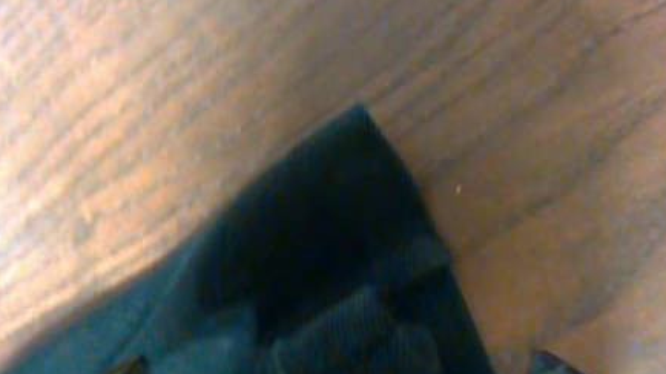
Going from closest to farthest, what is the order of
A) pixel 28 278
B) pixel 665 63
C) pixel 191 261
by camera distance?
pixel 665 63, pixel 191 261, pixel 28 278

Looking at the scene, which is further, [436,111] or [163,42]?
[163,42]

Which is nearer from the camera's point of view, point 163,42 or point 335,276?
point 335,276

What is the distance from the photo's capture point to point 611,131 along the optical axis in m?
0.106

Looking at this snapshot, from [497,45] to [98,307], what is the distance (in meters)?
0.129

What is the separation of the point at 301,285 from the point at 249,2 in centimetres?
7.5

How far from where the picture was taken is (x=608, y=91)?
0.107 meters

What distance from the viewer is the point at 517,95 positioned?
0.112m

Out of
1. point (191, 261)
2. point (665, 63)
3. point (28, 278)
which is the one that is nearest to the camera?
point (665, 63)

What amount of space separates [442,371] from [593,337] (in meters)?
0.033

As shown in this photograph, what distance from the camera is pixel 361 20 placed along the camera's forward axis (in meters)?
0.123

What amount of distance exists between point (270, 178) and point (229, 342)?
0.141ft

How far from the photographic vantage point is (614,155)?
106mm

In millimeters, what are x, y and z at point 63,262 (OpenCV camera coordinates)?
(-81, 23, 149)

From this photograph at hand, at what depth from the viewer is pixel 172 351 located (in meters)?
0.129

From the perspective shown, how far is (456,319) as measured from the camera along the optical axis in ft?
0.362

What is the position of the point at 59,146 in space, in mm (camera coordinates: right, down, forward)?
(-82, -12, 150)

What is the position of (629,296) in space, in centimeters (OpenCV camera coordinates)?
(6.3, 2.3, 10.4)

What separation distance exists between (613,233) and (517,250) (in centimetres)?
2.0

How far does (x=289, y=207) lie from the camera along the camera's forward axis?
121 mm

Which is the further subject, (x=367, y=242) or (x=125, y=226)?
(x=125, y=226)

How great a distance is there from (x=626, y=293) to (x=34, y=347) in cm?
16.4

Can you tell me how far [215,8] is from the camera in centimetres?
13.6
